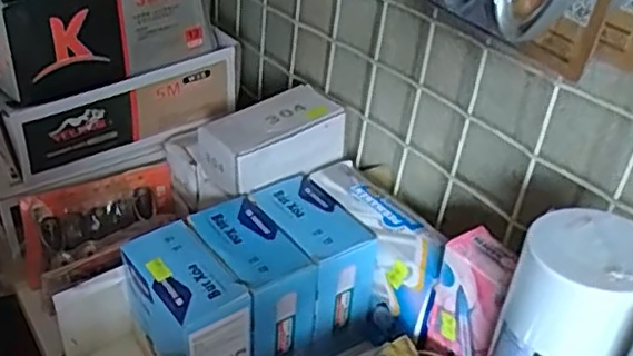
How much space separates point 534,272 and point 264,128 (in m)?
0.269

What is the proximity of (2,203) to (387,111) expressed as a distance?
0.338 m

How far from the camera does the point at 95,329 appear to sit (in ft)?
1.728

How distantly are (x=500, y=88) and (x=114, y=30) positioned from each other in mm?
309

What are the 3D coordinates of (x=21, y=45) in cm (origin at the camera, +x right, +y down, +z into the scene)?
(-24.1, -11.0, 54.3)

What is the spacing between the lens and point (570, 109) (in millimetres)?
475

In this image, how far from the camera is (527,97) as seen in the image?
514 millimetres

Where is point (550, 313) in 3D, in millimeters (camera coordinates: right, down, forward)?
(112, 68, 374)

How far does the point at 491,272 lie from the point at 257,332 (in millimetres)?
158

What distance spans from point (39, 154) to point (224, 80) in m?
0.186

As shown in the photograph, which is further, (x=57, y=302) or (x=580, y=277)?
(x=57, y=302)

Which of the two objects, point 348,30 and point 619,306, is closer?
point 619,306

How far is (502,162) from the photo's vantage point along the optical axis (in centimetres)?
53.8

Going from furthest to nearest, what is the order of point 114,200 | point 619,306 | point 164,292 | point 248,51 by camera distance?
point 248,51 → point 114,200 → point 164,292 → point 619,306

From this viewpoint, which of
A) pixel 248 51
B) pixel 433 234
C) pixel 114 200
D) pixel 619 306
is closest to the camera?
pixel 619 306

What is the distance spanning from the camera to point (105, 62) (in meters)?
0.591

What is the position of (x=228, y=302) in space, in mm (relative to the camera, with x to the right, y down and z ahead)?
(-58, 82, 453)

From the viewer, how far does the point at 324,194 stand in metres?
0.564

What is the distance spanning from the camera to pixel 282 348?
0.515m

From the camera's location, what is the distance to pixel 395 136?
1.952 ft

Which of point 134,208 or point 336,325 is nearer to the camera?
point 336,325

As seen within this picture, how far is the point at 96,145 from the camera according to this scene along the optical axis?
1.960 feet

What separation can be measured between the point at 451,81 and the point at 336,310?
0.191 metres
